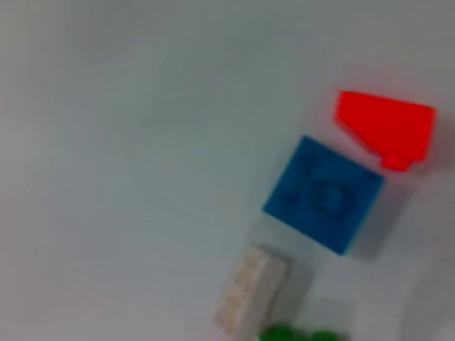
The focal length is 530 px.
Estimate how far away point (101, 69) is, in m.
0.215
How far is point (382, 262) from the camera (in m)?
0.196
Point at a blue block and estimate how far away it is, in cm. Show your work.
Position in the image: (323, 195)
Endpoints: (283, 172), (364, 217)
Size in pixels = √((364 − 283)² + (217 − 172)²) = 93 px
True size ≈ 3.2 cm
Distance from the camera = focal length × true size / size in pixels = 530 × 3.2 / 93 = 18.2 cm
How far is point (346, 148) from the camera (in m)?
0.201
